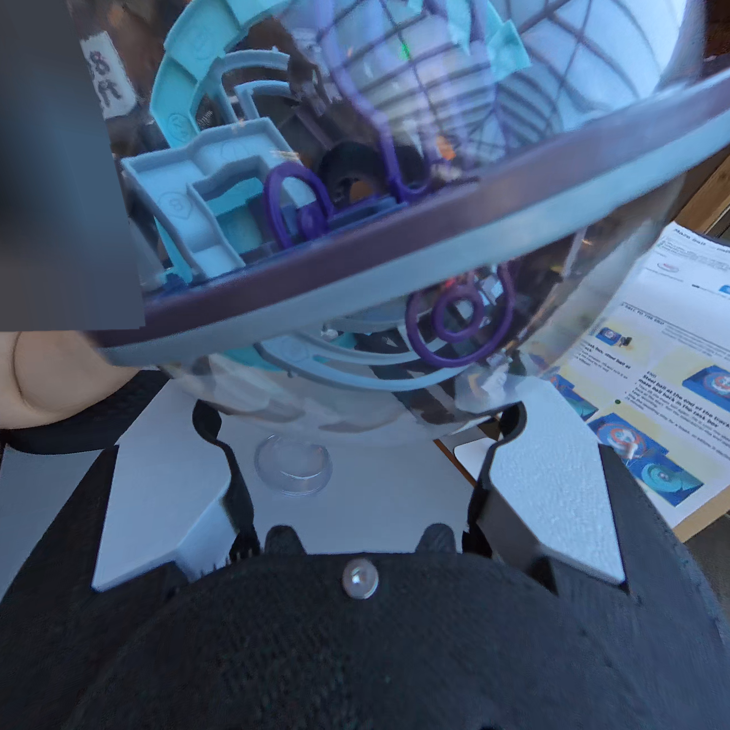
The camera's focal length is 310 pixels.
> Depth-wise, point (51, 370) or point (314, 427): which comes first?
point (314, 427)
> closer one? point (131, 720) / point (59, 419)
point (131, 720)
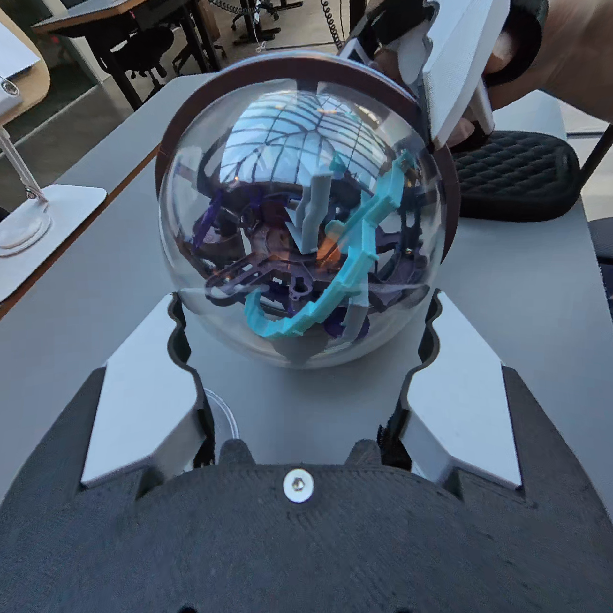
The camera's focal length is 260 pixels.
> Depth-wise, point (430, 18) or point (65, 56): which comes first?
point (430, 18)
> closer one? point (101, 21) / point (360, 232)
point (360, 232)
